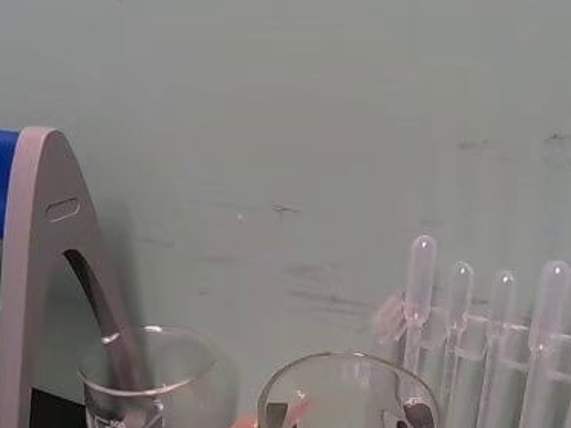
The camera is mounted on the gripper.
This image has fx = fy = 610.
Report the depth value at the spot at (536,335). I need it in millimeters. Approximately 344 mm
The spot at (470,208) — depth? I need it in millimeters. Approximately 360 mm
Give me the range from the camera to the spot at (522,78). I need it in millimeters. Approximately 329 mm
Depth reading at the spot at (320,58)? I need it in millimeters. Approximately 381 mm
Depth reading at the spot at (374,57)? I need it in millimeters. Approximately 365 mm
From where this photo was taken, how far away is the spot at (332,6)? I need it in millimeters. Approximately 369 mm
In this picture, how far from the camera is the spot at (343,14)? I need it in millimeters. Approximately 367 mm
